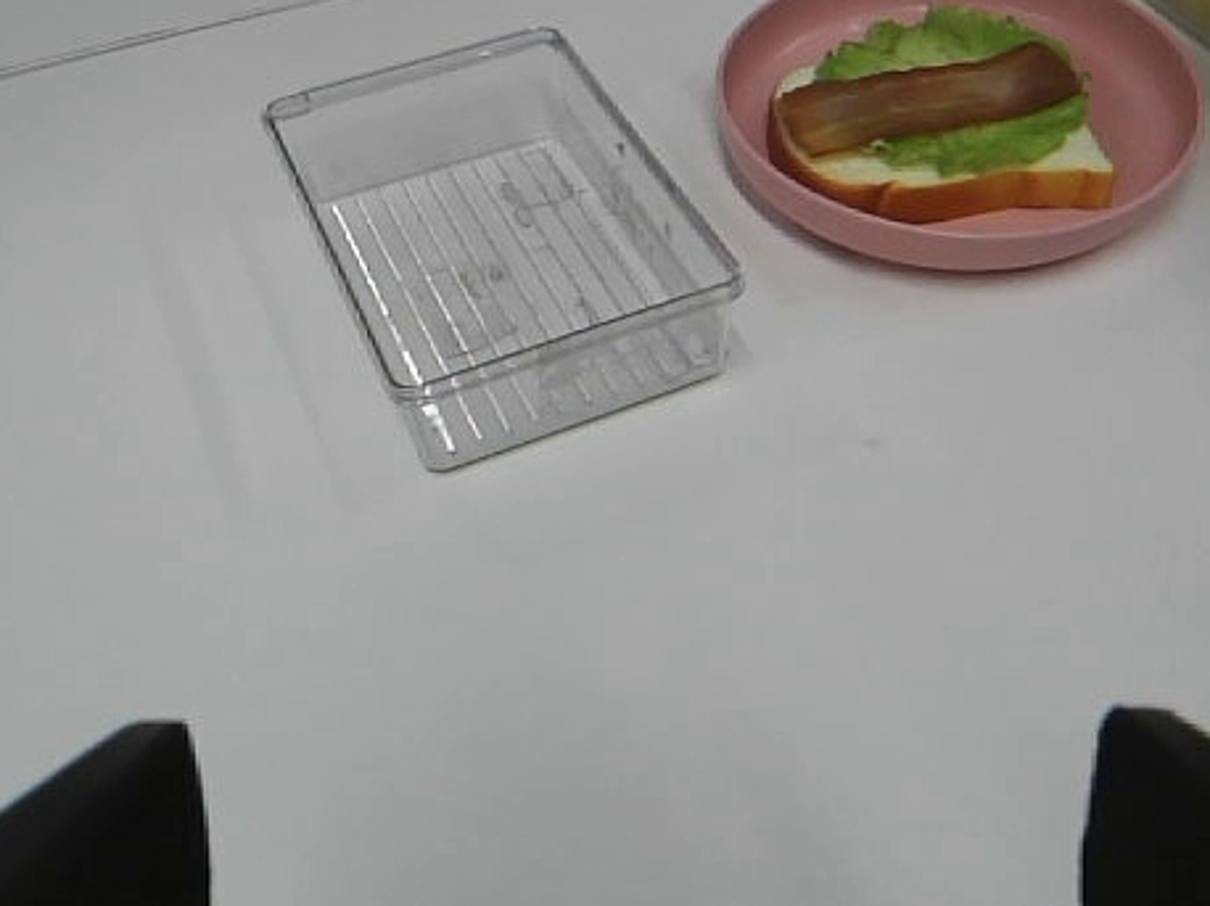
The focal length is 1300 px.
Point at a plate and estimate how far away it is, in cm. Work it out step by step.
Position in the image: (1142, 77)
Edges: (719, 113), (1203, 113)
Size in the image = 1203 - 719 = 484 px
True size ~ 20.3 cm
Depth = focal length * true size / size in the image = 1300 * 20.3 / 484 = 54.5 cm
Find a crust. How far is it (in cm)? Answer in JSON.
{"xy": [1021, 188], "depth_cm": 54.2}
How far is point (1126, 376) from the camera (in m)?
0.493
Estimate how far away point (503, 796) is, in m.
0.387
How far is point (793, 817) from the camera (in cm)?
38.0
